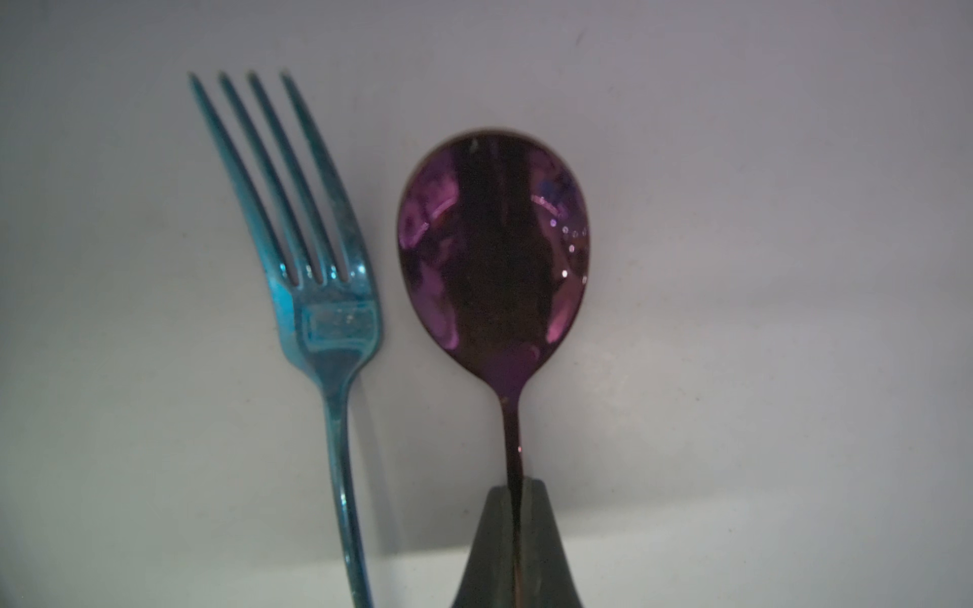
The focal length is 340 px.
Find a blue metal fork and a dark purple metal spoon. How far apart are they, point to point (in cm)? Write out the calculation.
Blue metal fork: at (329, 317), depth ≈ 7.5 cm
Dark purple metal spoon: at (491, 210), depth ≈ 7.3 cm
Difference in the image plane ≈ 4.2 cm
Depth difference = 7.5 − 7.3 = 0.2 cm
Total distance = √(difference in the image plane² + depth difference²) = √(4.2² + 0.2²) = 4.2 cm
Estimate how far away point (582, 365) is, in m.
0.084
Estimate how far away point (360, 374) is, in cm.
8.1
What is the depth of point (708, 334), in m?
0.084
